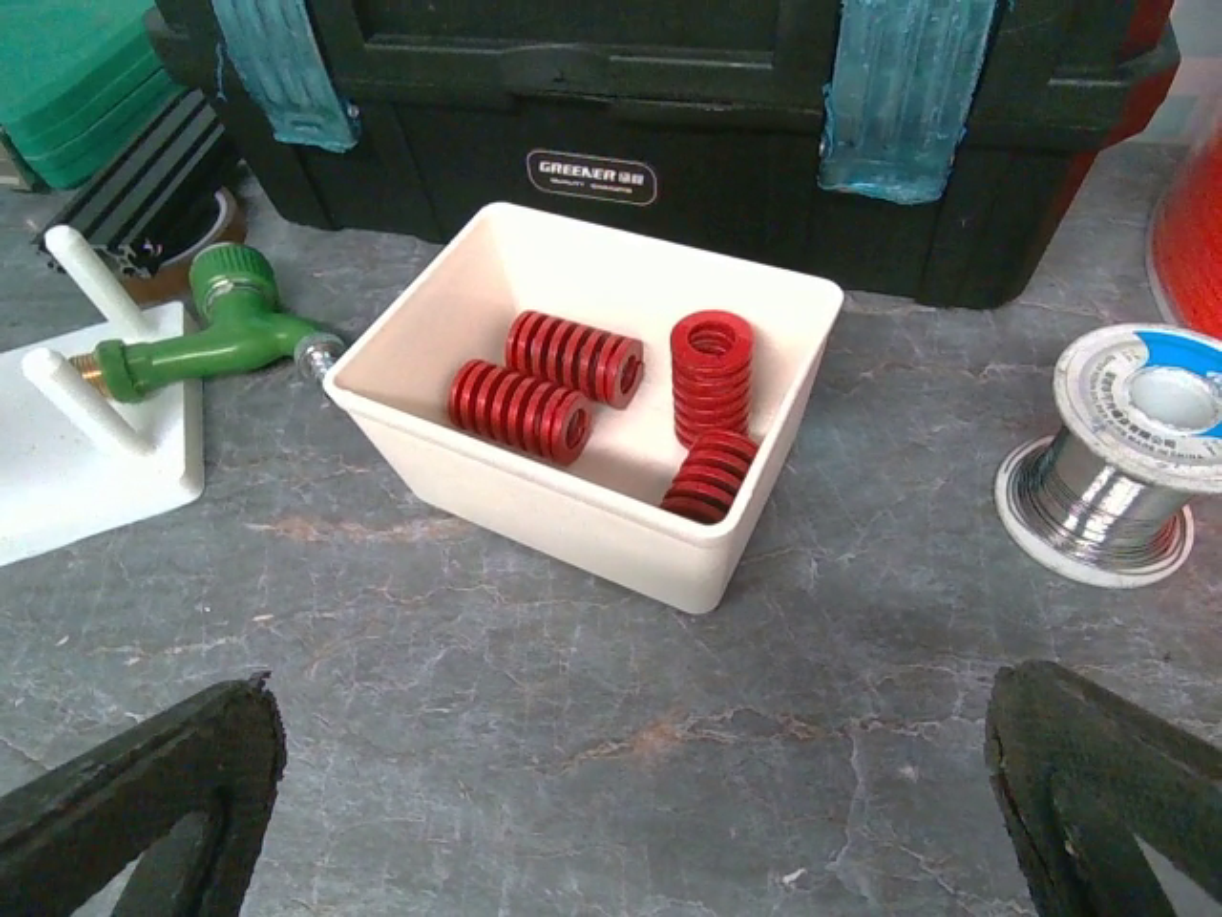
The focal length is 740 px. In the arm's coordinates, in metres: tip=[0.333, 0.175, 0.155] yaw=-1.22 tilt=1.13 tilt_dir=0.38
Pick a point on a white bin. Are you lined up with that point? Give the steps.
White bin: pixel (592, 514)
Going straight down, the gripper lands at: (651, 886)
Gap right in the picture ≈ -0.013 m
Gap up in the picture ≈ 0.088 m
Picture right, in the arm's axes = (cos(yaw), sin(yaw)) = (cos(-1.22), sin(-1.22)) = (0.344, -0.939)
Picture up, in the arm's axes = (-sin(yaw), cos(yaw)) = (0.939, 0.344)
Move = gap right × picture right + gap up × picture up = -0.013 × (0.344, -0.939) + 0.088 × (0.939, 0.344) = (0.078, 0.042) m
Target = tip + move = (0.333, 0.175) + (0.078, 0.042) = (0.411, 0.217) m
Distance to move = √(0.078² + 0.042²) = 0.089 m
Lined up (within 0.02 m)? 0.089 ≥ 0.02, so no
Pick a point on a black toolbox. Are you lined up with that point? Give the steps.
Black toolbox: pixel (482, 100)
Going straight down, the gripper lands at: (651, 886)
Gap right in the picture ≈ -0.059 m
Gap up in the picture ≈ 0.267 m
Picture right, in the arm's axes = (cos(yaw), sin(yaw)) = (cos(-1.22), sin(-1.22)) = (0.344, -0.939)
Picture up, in the arm's axes = (-sin(yaw), cos(yaw)) = (0.939, 0.344)
Move = gap right × picture right + gap up × picture up = -0.059 × (0.344, -0.939) + 0.267 × (0.939, 0.344) = (0.230, 0.147) m
Target = tip + move = (0.333, 0.175) + (0.230, 0.147) = (0.563, 0.322) m
Distance to move = √(0.230² + 0.147²) = 0.273 m
Lined up (within 0.02 m)? 0.273 ≥ 0.02, so no
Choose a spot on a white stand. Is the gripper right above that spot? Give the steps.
White stand: pixel (90, 467)
Going straight down, the gripper lands at: (651, 886)
Gap right in the picture ≈ -0.229 m
Gap up in the picture ≈ 0.150 m
Picture right, in the arm's axes = (cos(yaw), sin(yaw)) = (cos(-1.22), sin(-1.22)) = (0.344, -0.939)
Picture up, in the arm's axes = (-sin(yaw), cos(yaw)) = (0.939, 0.344)
Move = gap right × picture right + gap up × picture up = -0.229 × (0.344, -0.939) + 0.150 × (0.939, 0.344) = (0.062, 0.267) m
Target = tip + move = (0.333, 0.175) + (0.062, 0.267) = (0.395, 0.442) m
Distance to move = √(0.062² + 0.267²) = 0.274 m
Lined up (within 0.02 m)? 0.274 ≥ 0.02, so no
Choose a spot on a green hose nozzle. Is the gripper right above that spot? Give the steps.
Green hose nozzle: pixel (249, 333)
Going straight down, the gripper lands at: (651, 886)
Gap right in the picture ≈ -0.175 m
Gap up in the picture ≈ 0.214 m
Picture right, in the arm's axes = (cos(yaw), sin(yaw)) = (cos(-1.22), sin(-1.22)) = (0.344, -0.939)
Picture up, in the arm's axes = (-sin(yaw), cos(yaw)) = (0.939, 0.344)
Move = gap right × picture right + gap up × picture up = -0.175 × (0.344, -0.939) + 0.214 × (0.939, 0.344) = (0.141, 0.238) m
Target = tip + move = (0.333, 0.175) + (0.141, 0.238) = (0.474, 0.413) m
Distance to move = √(0.141² + 0.238²) = 0.277 m
Lined up (within 0.02 m)? 0.277 ≥ 0.02, so no
